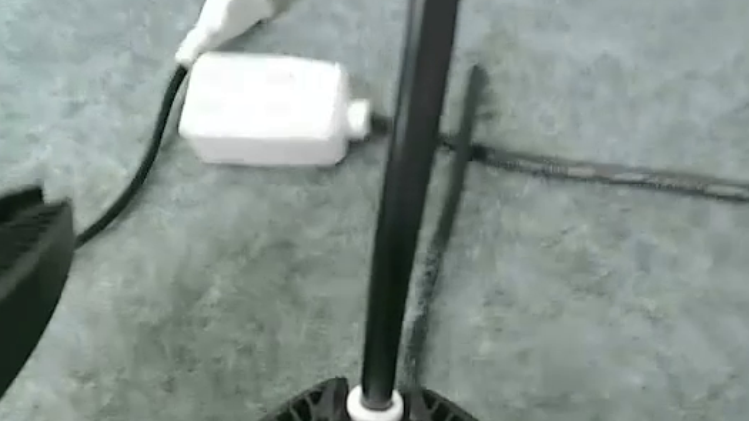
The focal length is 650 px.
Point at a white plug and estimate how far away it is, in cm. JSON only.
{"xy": [258, 112], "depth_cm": 20.9}
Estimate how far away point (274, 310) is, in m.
0.205
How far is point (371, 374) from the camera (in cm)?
11.8
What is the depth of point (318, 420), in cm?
11.5
